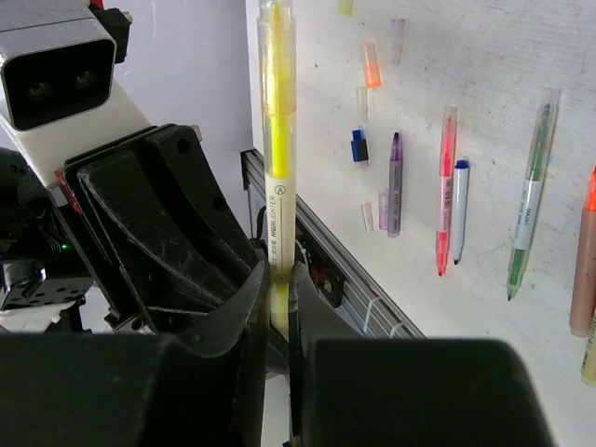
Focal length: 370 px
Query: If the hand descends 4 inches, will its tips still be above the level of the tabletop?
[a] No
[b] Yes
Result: [b] Yes
